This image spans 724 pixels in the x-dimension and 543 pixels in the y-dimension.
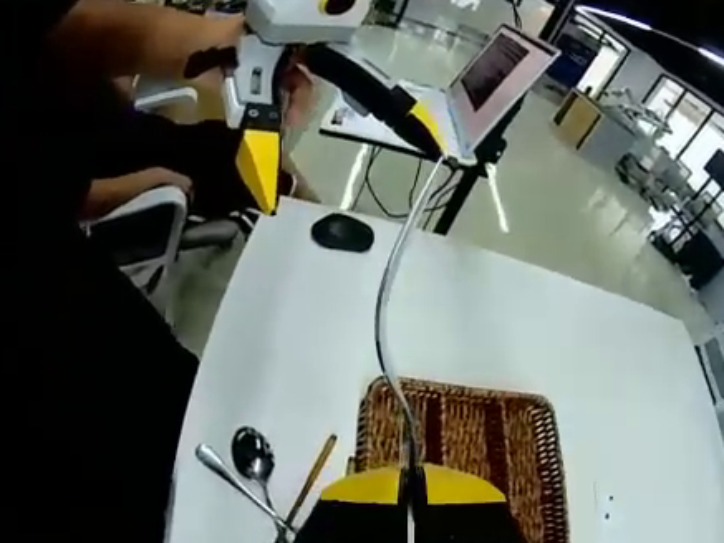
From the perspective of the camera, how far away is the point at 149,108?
35.41 inches

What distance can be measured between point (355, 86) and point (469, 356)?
396 millimetres

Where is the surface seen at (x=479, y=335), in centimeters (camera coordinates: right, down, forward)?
(18.2, 9.8, 51.7)

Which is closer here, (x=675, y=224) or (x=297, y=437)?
(x=297, y=437)

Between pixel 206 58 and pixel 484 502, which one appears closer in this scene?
pixel 484 502

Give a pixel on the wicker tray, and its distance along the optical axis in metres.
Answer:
(521, 437), 0.404 metres

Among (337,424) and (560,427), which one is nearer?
(337,424)

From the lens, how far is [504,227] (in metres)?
2.259

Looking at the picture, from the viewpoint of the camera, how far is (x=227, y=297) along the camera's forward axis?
460 mm

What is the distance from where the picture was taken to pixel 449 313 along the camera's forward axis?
53.2cm

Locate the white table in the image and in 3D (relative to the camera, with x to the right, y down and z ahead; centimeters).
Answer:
[521, 321], at (27.4, 8.4, 55.7)

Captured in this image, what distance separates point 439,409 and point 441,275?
264 millimetres

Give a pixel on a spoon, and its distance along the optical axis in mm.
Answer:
(254,454), 330 mm

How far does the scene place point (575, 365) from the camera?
519 millimetres

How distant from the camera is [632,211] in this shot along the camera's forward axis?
350.8 centimetres

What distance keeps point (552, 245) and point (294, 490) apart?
2499 mm

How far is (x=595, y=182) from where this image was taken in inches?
141.65

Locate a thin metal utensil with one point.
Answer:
(385, 313)

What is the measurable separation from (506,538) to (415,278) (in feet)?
1.681

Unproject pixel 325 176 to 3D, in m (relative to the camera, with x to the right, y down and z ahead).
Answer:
(-0.230, -0.586, 2.100)

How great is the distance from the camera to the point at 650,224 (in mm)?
3482
